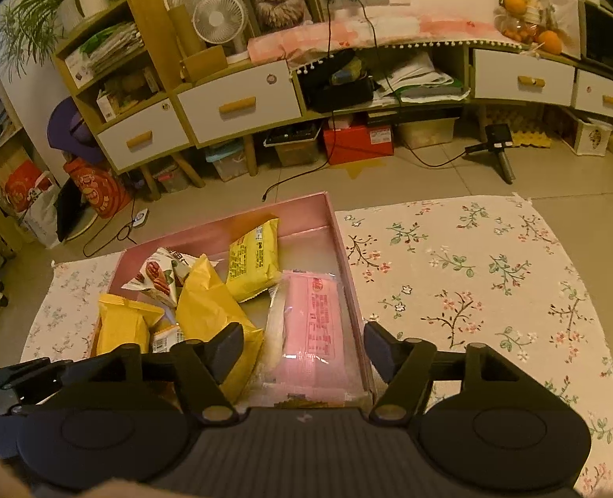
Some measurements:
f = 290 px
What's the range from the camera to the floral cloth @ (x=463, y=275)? 23.9 cm
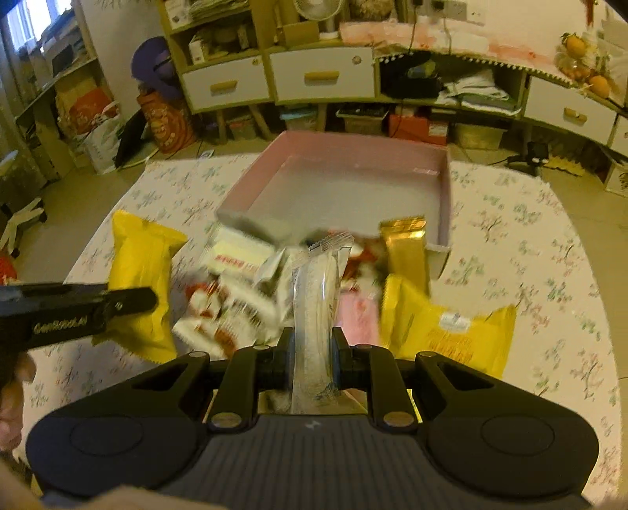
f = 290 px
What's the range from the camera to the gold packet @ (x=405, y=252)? 24.3 cm
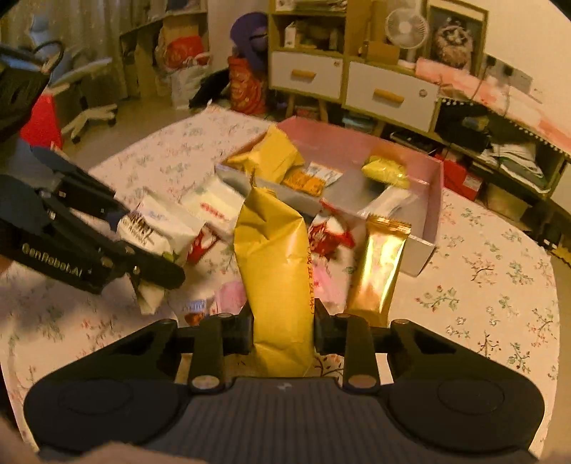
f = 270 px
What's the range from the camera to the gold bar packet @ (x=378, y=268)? 21.4 cm
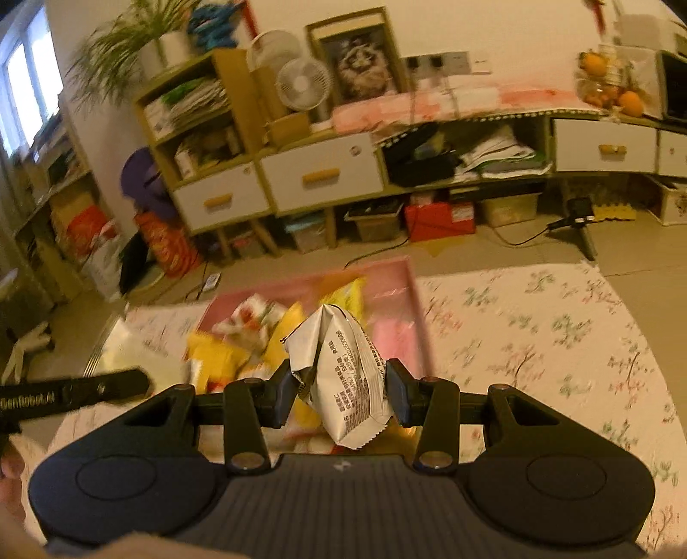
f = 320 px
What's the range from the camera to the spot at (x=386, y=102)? 85.2 cm
